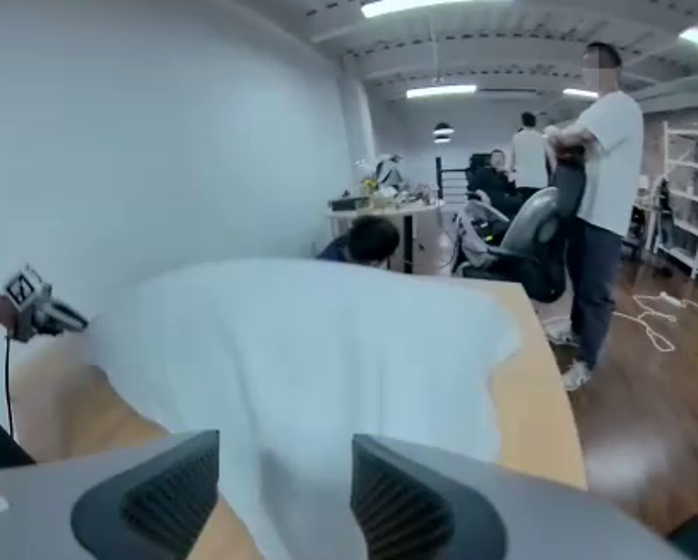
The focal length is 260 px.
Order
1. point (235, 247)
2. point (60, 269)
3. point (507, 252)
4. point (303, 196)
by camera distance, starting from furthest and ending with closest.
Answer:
1. point (303, 196)
2. point (235, 247)
3. point (507, 252)
4. point (60, 269)

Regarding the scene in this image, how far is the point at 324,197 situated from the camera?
10.676ft

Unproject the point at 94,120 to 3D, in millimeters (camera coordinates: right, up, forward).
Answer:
(-1173, 856, 788)

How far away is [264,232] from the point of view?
7.038ft

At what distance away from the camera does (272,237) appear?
7.429 feet

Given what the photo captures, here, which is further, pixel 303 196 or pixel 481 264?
pixel 303 196

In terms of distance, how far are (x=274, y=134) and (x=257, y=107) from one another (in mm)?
307

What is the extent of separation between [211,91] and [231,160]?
53.7 centimetres

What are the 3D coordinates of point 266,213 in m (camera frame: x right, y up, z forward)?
(-0.702, 0.598, 2.153)

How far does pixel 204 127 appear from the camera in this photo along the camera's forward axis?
1.472m

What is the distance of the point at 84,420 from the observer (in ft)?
0.788

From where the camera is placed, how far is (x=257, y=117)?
78.45 inches

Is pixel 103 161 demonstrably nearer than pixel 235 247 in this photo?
Yes

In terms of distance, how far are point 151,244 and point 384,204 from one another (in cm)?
164.1

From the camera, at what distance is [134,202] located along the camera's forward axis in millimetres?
1049

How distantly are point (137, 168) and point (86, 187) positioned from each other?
31.9 cm

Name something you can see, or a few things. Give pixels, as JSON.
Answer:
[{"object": "cloth", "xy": [300, 369]}]

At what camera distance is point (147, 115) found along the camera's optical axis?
107.1 cm
